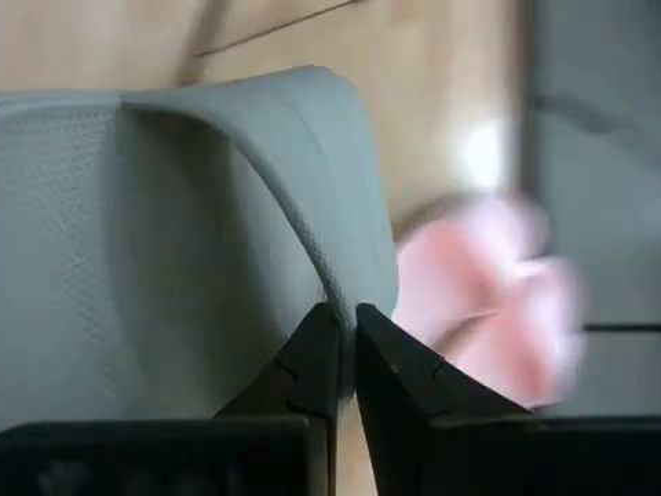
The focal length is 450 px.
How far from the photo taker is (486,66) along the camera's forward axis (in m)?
0.582

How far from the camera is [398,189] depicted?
424 millimetres

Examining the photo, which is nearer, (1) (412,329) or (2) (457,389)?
(2) (457,389)

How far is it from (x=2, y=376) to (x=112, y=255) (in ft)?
0.118

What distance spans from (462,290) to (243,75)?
0.262m

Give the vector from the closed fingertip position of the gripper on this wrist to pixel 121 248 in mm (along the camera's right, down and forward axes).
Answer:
(-60, -18, 4)

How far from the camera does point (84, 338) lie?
109 mm

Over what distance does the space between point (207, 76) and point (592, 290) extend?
2.127m

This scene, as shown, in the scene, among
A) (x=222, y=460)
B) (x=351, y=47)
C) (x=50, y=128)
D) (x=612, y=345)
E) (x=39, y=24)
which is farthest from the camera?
(x=612, y=345)

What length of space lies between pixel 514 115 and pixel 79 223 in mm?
593

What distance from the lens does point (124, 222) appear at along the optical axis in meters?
0.113

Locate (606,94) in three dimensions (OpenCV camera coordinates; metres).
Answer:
(1.426, -0.795, 2.354)

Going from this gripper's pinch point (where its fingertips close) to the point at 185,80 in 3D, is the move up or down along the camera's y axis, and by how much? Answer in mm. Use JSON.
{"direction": "up", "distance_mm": 166}

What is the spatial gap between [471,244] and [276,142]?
308 millimetres

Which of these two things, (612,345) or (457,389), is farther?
(612,345)

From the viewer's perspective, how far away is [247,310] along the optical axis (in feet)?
0.437

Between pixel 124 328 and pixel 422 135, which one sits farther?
pixel 422 135

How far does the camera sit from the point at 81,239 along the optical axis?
108mm

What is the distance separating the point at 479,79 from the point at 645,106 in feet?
8.296

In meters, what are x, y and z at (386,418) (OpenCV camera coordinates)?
(0.009, 0.028, 0.075)

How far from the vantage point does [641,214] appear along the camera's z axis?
230.5cm

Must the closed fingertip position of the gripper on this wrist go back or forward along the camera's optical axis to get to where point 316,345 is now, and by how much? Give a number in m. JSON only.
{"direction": "back", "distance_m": 0.028}

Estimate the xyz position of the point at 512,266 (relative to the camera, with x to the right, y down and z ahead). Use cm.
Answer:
(15.4, 1.6, 38.7)

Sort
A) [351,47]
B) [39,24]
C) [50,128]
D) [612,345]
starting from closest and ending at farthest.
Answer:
1. [50,128]
2. [39,24]
3. [351,47]
4. [612,345]

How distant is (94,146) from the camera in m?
0.107

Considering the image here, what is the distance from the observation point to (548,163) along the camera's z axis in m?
2.048

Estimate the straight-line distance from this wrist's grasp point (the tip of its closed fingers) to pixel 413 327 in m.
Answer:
0.274
